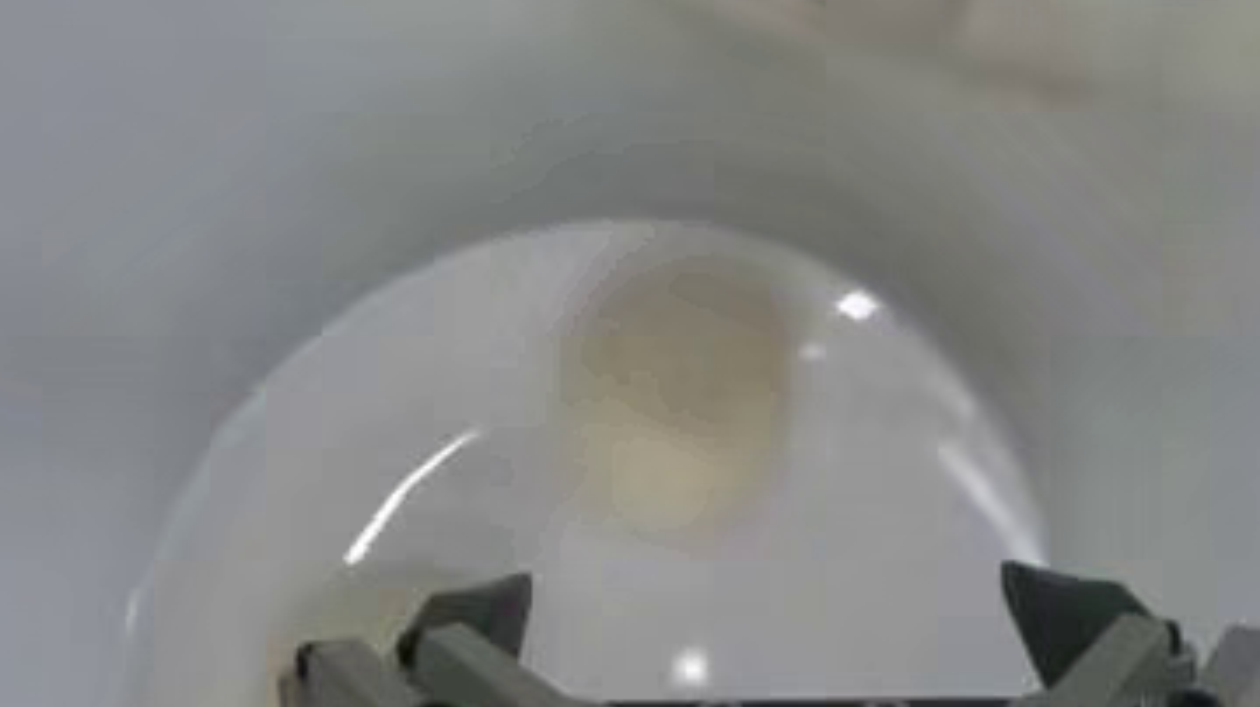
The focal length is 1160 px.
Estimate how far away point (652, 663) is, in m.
0.392
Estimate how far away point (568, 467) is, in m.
0.381
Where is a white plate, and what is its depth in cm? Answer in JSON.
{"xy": [383, 484], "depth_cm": 36.2}
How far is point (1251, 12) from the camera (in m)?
0.231
